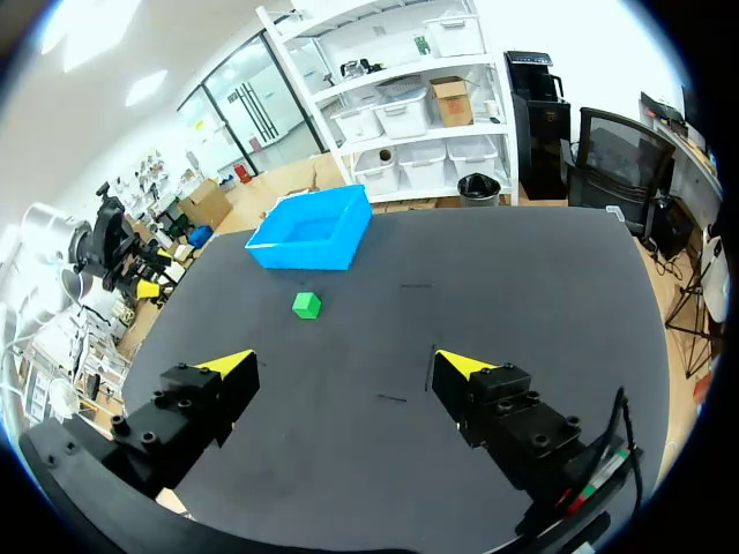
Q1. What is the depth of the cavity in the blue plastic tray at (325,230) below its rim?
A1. about 7 centimeters

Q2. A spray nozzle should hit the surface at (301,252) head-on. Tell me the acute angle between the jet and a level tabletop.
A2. about 4 deg

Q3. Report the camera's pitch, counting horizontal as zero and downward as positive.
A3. about 46 deg

